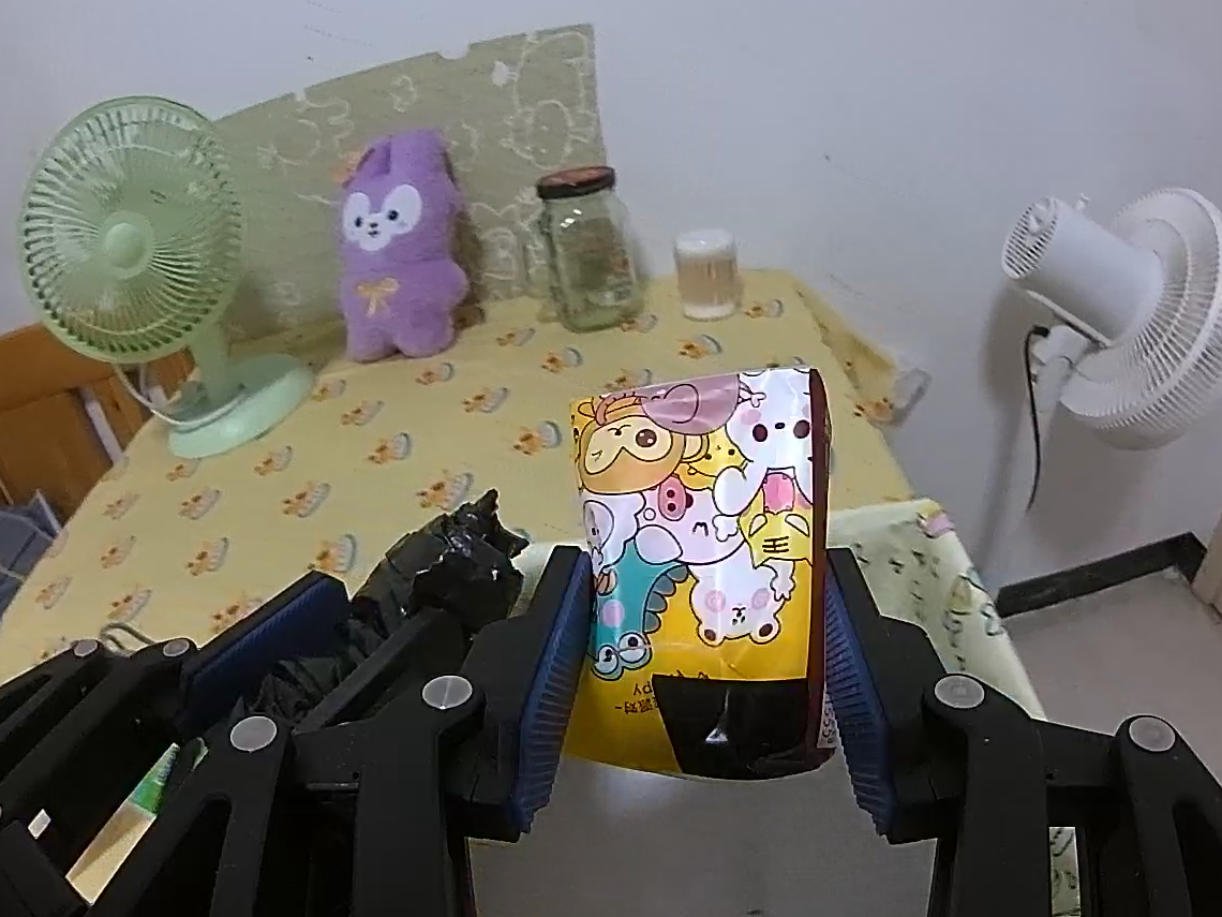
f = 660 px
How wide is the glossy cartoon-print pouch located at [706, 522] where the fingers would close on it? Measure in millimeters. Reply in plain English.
For the glossy cartoon-print pouch located at [706, 522], the width is 39 millimeters.
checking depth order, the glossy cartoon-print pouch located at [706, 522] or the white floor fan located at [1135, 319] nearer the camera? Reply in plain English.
Between the glossy cartoon-print pouch located at [706, 522] and the white floor fan located at [1135, 319], the lens is nearest to the glossy cartoon-print pouch.
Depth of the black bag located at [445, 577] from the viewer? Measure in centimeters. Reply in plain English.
The black bag located at [445, 577] is at a depth of 13.4 centimeters.
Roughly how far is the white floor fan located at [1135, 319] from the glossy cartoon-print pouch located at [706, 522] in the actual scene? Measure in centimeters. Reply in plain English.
Between the white floor fan located at [1135, 319] and the glossy cartoon-print pouch located at [706, 522], the distance is 61.0 centimeters.
